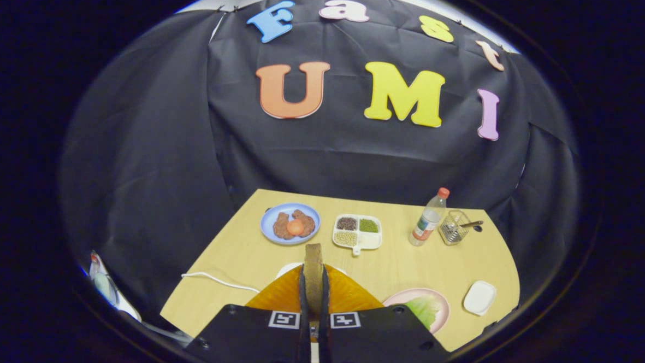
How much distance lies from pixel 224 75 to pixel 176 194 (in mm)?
659

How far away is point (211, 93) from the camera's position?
0.60 meters

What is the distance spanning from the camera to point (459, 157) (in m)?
0.67

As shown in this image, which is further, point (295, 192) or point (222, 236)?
point (295, 192)

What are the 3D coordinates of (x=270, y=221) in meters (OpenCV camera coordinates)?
(-0.183, 0.160, 0.582)

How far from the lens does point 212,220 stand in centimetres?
78.1

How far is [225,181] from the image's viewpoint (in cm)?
85.3

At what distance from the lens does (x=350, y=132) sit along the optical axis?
0.71 m

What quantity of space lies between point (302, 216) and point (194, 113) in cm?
70.9

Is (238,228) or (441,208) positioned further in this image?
(238,228)

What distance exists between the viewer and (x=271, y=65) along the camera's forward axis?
0.58 meters

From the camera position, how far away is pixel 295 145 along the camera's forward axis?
75.8 centimetres

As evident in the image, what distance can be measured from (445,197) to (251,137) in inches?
31.42

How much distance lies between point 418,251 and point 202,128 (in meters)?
1.04

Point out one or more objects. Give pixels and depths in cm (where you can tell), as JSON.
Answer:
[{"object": "pink plate", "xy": [440, 300]}, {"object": "table", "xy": [229, 261], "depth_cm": 42.0}]

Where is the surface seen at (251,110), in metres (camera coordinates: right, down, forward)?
(-0.316, -0.366, 0.683)

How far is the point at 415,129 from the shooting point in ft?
2.19

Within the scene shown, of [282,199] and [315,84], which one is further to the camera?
[282,199]
